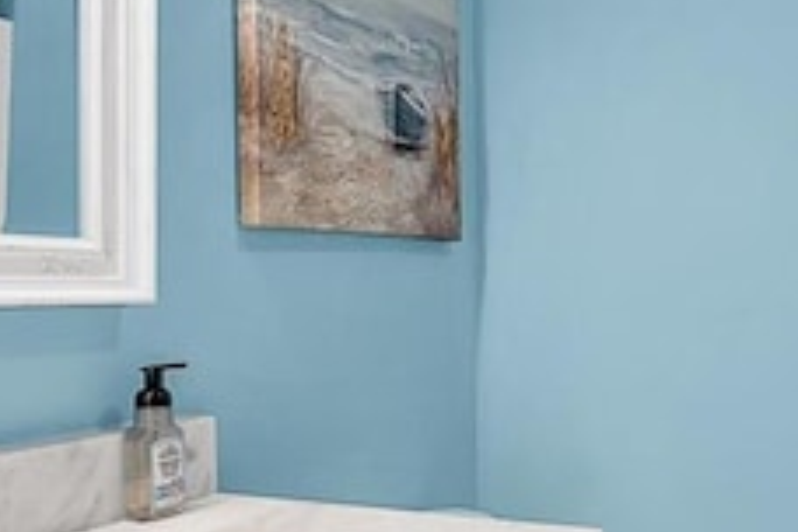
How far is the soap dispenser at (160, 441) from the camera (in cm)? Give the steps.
Edge pixels: (157, 362), (156, 519)
Real span ≈ 18.2 cm
Span in the image = √((157 - 156)² + (519 - 362)²) = 157 px
Focal length ≈ 1040 px
Depth = focal length × real span / span in the image = 1040 × 18.2 / 157 = 120.6 cm
